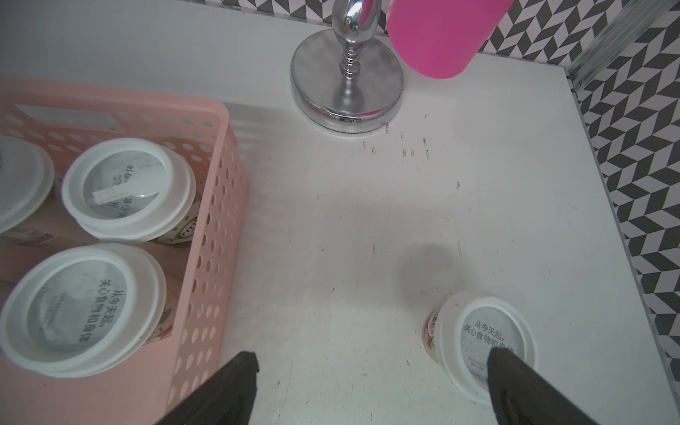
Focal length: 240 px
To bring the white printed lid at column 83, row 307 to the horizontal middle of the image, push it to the right.
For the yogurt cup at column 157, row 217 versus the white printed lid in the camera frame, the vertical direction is up.
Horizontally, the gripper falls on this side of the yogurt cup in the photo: right
